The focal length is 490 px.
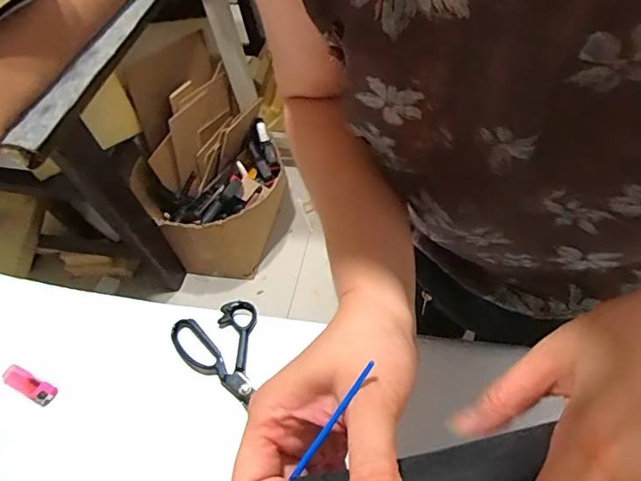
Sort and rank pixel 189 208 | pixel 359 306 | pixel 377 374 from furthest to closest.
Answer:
pixel 189 208
pixel 359 306
pixel 377 374

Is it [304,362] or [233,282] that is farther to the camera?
[233,282]

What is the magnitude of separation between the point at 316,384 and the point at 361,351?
2.7 centimetres

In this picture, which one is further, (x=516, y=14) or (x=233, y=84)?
(x=233, y=84)

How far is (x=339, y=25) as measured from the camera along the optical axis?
0.795ft

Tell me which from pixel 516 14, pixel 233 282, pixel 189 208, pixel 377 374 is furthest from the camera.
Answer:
pixel 233 282

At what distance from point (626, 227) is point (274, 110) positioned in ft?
4.747

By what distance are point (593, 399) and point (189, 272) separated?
146.6 centimetres

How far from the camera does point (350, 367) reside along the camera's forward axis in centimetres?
23.0

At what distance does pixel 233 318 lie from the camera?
65.5cm

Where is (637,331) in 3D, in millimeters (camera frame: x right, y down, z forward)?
(130, 38, 193)

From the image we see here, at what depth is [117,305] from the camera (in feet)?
2.426

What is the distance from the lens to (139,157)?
1.372 m

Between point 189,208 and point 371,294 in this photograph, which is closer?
point 371,294

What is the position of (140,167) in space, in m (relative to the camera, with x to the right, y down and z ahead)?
(-0.476, -0.195, 1.355)

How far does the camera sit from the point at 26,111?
93.3 centimetres

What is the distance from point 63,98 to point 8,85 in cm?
8.4

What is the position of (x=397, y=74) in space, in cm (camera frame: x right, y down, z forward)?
(3.8, -8.1, 23.7)

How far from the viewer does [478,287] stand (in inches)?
16.80

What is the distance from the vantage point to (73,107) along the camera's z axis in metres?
0.966

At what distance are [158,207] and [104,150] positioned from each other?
19.6 cm

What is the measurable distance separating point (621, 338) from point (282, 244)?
142.0 centimetres

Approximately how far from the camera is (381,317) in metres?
0.251
